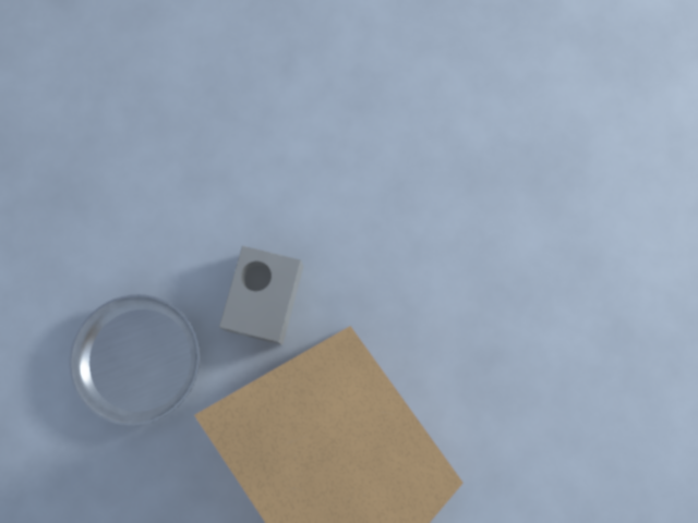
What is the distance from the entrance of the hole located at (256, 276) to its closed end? 19 mm.
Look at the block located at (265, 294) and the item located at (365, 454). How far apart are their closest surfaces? 18 mm.
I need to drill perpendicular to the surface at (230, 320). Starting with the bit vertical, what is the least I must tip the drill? 0 degrees.
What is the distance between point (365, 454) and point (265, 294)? 137 mm.
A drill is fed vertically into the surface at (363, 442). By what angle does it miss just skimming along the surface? 41 degrees.
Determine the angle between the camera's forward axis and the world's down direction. 11 degrees.
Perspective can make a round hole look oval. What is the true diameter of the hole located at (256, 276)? 23 mm.
